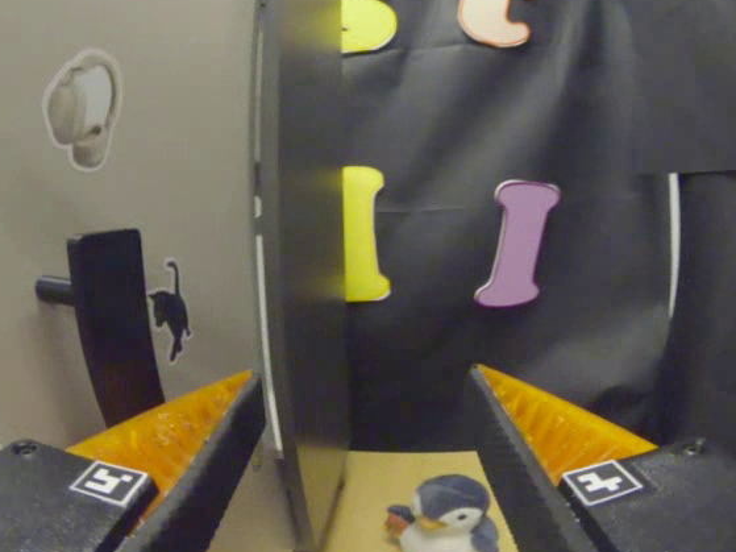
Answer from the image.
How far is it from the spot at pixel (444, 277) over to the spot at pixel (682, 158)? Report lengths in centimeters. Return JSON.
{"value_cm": 56.1}
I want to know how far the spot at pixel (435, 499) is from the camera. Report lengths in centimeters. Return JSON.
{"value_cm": 47.3}
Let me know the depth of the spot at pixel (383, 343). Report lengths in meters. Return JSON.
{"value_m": 0.921}
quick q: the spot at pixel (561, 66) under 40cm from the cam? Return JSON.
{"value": false}
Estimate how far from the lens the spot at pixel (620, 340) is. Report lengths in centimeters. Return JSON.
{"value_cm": 84.8}
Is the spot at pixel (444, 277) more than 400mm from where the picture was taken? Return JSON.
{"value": true}
